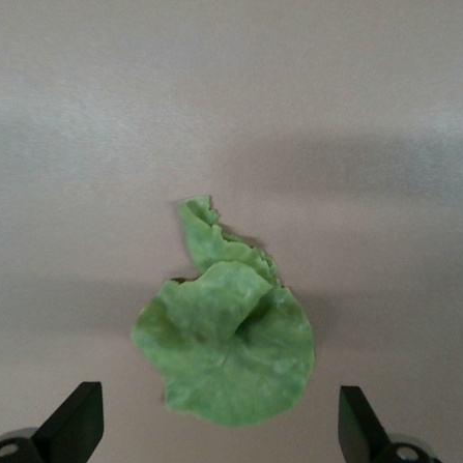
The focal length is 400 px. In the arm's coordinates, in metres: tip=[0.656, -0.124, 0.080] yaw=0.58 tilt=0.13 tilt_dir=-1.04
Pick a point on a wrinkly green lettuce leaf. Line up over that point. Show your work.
Wrinkly green lettuce leaf: pixel (226, 336)
Spot straight below the gripper: (229, 337)
Gap right in the image ≈ -0.002 m
Gap up in the image ≈ 0.001 m
Image right, in the arm's axes = (cos(yaw), sin(yaw)) = (cos(0.58), sin(0.58)) = (0.836, 0.548)
Image up, in the arm's axes = (-sin(yaw), cos(yaw)) = (-0.548, 0.836)
Move = gap right × image right + gap up × image up = -0.002 × (0.836, 0.548) + 0.001 × (-0.548, 0.836) = (-0.002, 0.000) m
Goal = tip + move = (0.656, -0.124) + (-0.002, 0.000) = (0.654, -0.124) m
Distance to move = √((-0.002)² + 0.000²) = 0.002 m
Lined up to begin with (within 0.02 m)? 0.002 < 0.02, so yes
